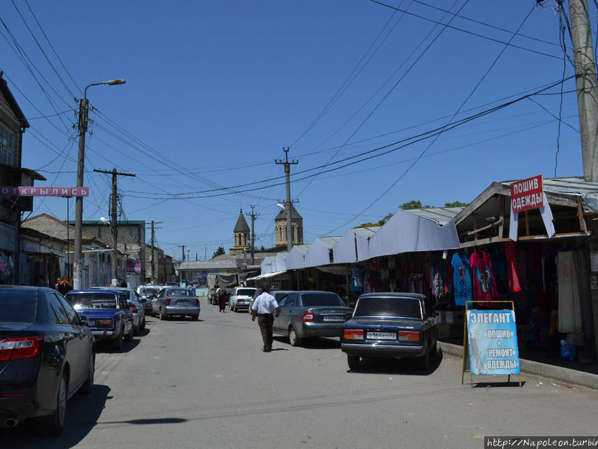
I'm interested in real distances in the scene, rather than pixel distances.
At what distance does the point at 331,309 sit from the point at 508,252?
19.1 feet

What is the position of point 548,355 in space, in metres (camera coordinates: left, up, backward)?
(-5.41, -2.84, -12.64)

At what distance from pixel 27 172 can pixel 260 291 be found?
12967 mm

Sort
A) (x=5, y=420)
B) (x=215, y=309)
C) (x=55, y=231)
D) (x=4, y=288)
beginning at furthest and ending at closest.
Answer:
1. (x=55, y=231)
2. (x=215, y=309)
3. (x=4, y=288)
4. (x=5, y=420)

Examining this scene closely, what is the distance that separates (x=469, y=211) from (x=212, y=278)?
64.1 meters

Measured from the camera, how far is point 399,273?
20281 mm

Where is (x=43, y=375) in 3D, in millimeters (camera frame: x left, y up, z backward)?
(2616, -1538, -5885)

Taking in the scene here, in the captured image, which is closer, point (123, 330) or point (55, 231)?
point (123, 330)

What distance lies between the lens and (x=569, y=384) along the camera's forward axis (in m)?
9.77

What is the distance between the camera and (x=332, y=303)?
686 inches

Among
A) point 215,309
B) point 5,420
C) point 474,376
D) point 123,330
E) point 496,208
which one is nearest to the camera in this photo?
point 5,420

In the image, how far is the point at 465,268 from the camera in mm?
13622

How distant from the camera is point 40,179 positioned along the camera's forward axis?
26536 millimetres

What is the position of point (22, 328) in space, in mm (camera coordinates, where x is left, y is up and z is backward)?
(2837, -1069, -5913)

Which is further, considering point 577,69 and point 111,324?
point 111,324

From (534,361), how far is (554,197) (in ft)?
10.9

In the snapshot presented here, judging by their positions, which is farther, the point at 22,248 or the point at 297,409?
the point at 22,248

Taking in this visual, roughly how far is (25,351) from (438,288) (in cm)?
1199

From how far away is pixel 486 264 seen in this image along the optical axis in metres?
13.2

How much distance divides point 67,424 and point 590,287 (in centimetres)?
976

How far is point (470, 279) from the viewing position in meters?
13.5

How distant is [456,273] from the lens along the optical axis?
13729 mm

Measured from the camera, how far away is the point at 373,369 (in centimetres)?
1222
